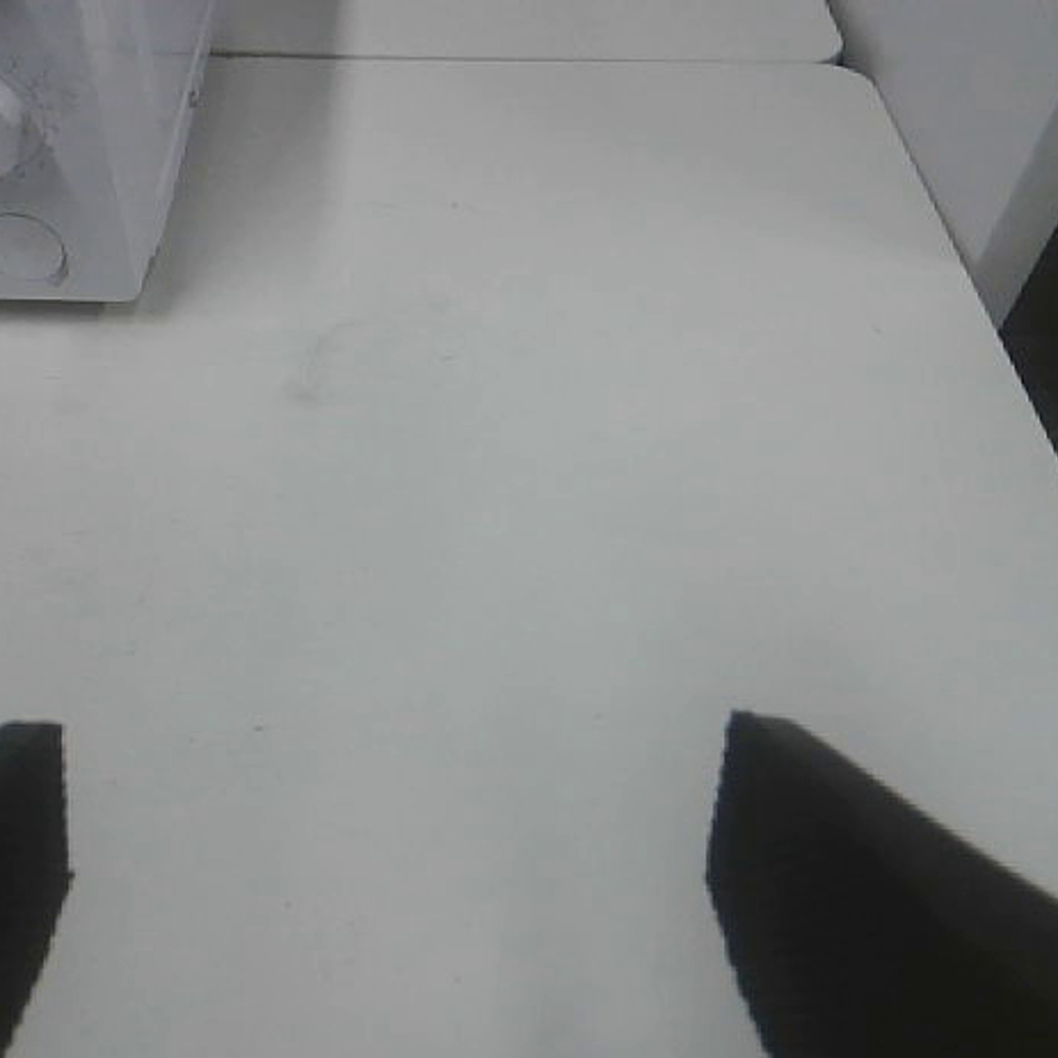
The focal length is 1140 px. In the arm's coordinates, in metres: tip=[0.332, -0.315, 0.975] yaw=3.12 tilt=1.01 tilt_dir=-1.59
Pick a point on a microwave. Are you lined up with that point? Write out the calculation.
Microwave: pixel (97, 113)
Where the gripper would land if it went straight down: below the picture
Offset right in the picture ~ -0.106 m
Offset up in the picture ~ 0.341 m
Picture right, in the arm's axes = (cos(yaw), sin(yaw)) = (cos(3.12), sin(3.12)) = (-1.000, 0.022)
Picture up, in the arm's axes = (-sin(yaw), cos(yaw)) = (-0.022, -1.000)
Move = offset right * picture right + offset up * picture up = -0.106 * (-1.000, 0.022) + 0.341 * (-0.022, -1.000) = (0.098, -0.343) m
Goal = tip + move = (0.332, -0.315) + (0.098, -0.343) = (0.430, -0.658) m
Distance to move = sqrt(0.098**2 + (-0.343)**2) = 0.357 m
Lined up (within 0.02 m)? 0.357 >= 0.02, so no
